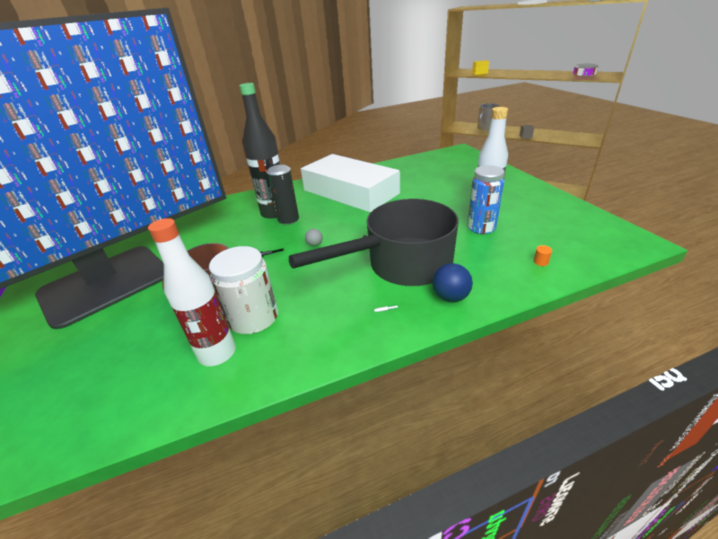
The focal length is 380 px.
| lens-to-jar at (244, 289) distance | 22.4 inches |
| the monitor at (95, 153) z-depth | 26.4 inches |
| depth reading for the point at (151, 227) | 18.1 inches |
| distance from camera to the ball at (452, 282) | 24.1 inches |
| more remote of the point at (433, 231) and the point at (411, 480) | the point at (411, 480) |
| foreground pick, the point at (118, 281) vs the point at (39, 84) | the point at (39, 84) |
